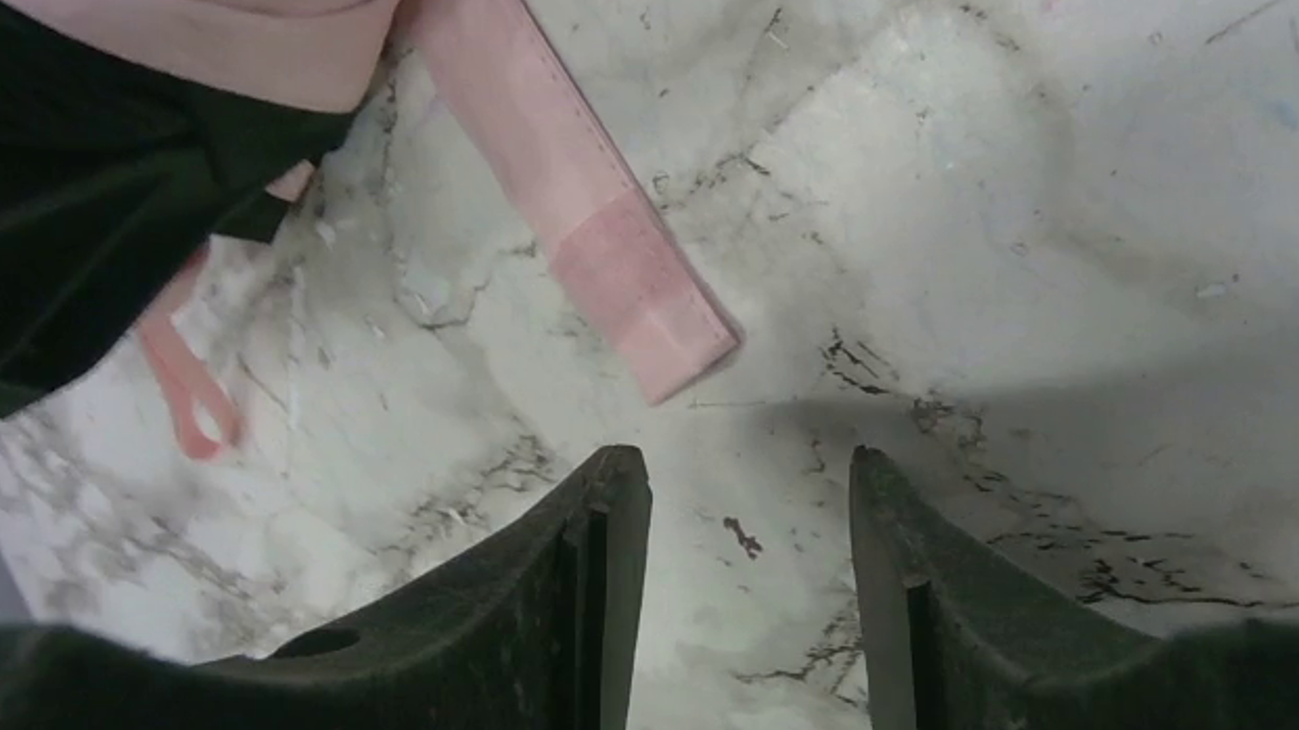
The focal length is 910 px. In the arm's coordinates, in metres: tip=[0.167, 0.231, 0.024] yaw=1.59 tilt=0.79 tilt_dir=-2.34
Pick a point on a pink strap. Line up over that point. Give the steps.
Pink strap: at (505, 86)
Spot straight below the gripper: (793, 440)
Gap right in the picture ≈ -0.062 m
Gap up in the picture ≈ 0.059 m
Picture right, in the arm's axes = (cos(yaw), sin(yaw)) = (cos(1.59), sin(1.59)) = (-0.019, 1.000)
Picture up, in the arm's axes = (-sin(yaw), cos(yaw)) = (-1.000, -0.019)
Move = gap right × picture right + gap up × picture up = -0.062 × (-0.019, 1.000) + 0.059 × (-1.000, -0.019) = (-0.058, -0.063) m
New position = tip + move = (0.167, 0.231) + (-0.058, -0.063) = (0.109, 0.168) m
Distance to move = √((-0.058)² + (-0.063)²) = 0.086 m
Lined up already (within 0.02 m)? 0.086 ≥ 0.02, so no
